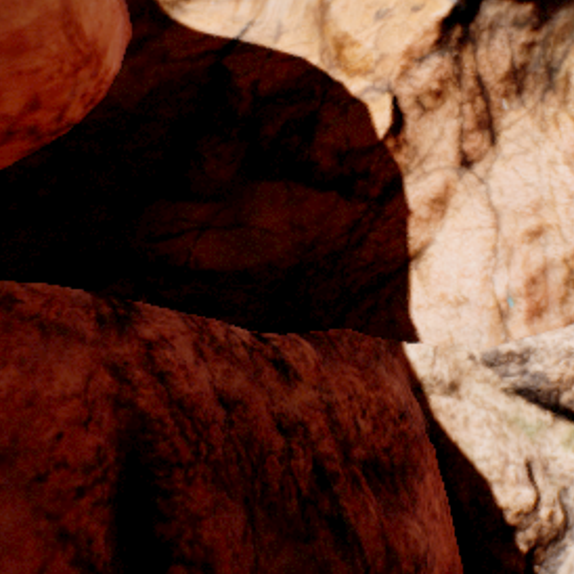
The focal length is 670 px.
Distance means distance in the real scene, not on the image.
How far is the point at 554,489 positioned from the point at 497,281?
339 centimetres

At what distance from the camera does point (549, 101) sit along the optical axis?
1306 centimetres

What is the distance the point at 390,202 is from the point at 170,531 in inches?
275

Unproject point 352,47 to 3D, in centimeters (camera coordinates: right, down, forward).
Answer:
(129, -456, 1240)

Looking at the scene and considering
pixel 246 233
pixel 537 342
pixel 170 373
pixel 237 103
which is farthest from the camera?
pixel 237 103

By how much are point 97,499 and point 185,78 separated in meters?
9.27

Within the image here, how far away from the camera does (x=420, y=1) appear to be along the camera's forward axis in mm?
12228

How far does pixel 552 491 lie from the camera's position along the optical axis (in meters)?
9.35

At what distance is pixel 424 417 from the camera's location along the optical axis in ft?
28.0

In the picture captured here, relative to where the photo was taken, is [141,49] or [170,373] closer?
[170,373]

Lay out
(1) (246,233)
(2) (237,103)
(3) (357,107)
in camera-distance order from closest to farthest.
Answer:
(1) (246,233)
(3) (357,107)
(2) (237,103)

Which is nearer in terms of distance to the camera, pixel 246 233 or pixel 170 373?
pixel 170 373

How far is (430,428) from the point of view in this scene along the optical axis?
914cm

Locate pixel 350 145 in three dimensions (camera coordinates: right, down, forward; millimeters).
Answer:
(1146, -2459, 11391)

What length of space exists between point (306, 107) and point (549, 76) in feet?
16.7

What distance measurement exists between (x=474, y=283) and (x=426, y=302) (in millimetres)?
914

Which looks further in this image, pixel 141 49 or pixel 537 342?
pixel 141 49

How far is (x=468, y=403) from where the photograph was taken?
9513mm

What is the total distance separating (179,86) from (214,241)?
3.80m

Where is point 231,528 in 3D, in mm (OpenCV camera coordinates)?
(-442, 2056, 5912)

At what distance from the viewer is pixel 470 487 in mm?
8986

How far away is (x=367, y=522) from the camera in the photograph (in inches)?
248

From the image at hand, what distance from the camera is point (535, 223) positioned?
1141 cm
